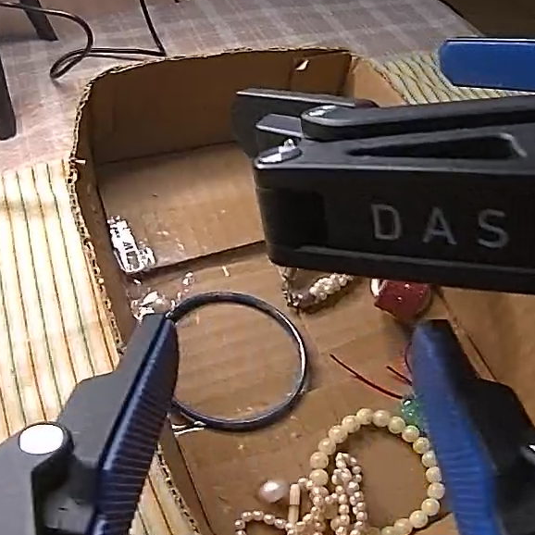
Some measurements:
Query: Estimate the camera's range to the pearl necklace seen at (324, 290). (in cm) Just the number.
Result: 28.1
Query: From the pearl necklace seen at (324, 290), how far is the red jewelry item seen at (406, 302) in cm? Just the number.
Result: 4.5
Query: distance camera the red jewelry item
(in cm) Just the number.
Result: 25.4
